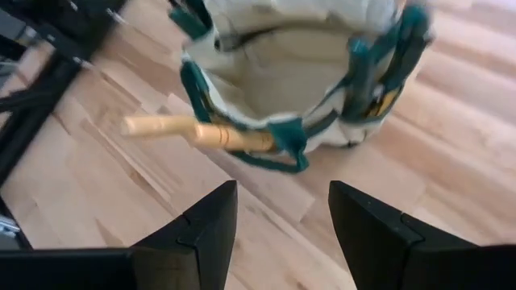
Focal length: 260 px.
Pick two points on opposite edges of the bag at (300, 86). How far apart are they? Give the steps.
Real size ≈ 17.3 cm
Edges: (185, 86), (402, 86)
Size in the image = 402 - 185 = 217 px
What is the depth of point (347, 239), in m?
0.088
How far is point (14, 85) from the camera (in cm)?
56.6
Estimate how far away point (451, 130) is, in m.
0.281
